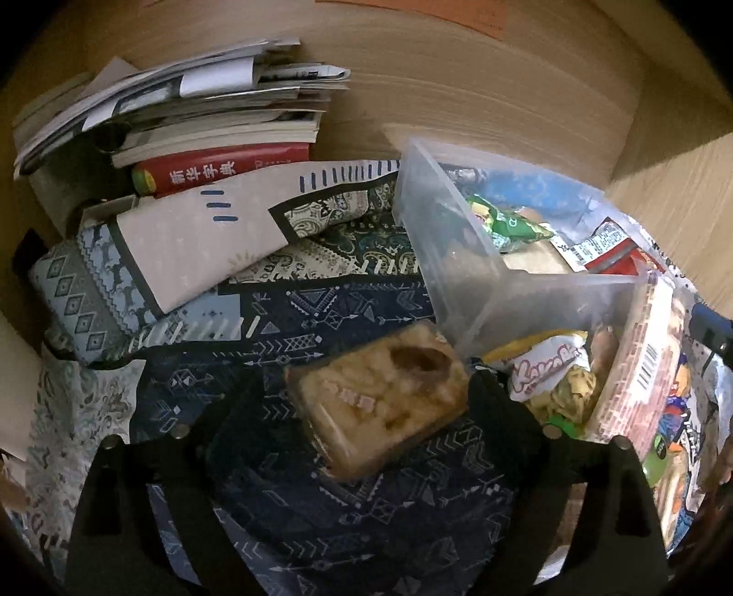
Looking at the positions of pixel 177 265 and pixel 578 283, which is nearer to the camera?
pixel 578 283

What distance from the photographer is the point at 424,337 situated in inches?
4.95

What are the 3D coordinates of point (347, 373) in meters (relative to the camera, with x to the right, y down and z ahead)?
(-0.007, 0.030, 0.107)

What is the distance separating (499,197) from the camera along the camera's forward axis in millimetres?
317

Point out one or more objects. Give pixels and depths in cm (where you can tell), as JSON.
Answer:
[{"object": "green packet", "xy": [509, 225], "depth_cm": 12.9}, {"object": "wrapped brown cake", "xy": [380, 404], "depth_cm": 10.1}, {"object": "clear plastic bin", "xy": [458, 257]}, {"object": "white chips bag", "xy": [550, 367], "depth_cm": 11.9}, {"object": "long pink pack", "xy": [642, 358]}]

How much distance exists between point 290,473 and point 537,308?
0.134 m

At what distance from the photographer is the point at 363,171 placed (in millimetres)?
224

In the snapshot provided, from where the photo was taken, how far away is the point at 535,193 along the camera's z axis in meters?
0.330

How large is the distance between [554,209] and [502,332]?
319 mm

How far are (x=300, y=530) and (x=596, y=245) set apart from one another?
30.3 centimetres

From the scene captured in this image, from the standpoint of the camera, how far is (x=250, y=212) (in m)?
0.152

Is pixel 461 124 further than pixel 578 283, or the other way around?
pixel 461 124

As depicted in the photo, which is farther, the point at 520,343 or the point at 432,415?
the point at 520,343

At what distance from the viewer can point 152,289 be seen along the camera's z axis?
13.2 cm

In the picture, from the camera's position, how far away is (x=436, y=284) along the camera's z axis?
16.4 centimetres

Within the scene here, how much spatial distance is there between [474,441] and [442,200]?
0.127 metres

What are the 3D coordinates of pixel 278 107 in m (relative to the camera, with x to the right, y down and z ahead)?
(-0.058, -0.125, 0.149)

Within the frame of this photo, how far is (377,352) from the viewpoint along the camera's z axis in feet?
0.384
